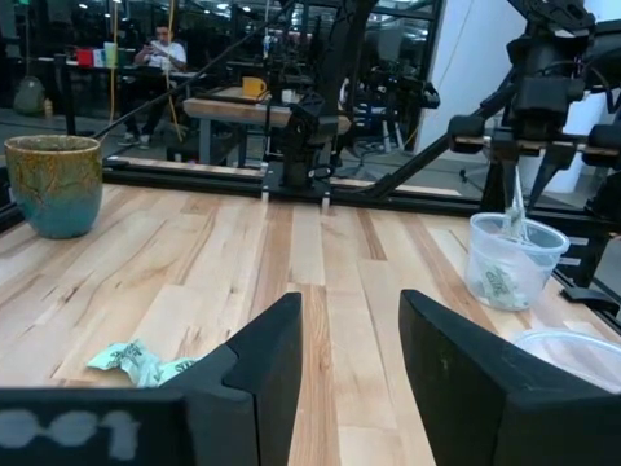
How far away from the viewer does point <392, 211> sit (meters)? roughly 0.77 m
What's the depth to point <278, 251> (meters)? roughly 0.55 m
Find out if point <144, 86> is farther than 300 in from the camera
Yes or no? no
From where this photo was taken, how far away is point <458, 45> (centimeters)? roughly 322 cm
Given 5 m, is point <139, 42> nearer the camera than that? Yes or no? yes
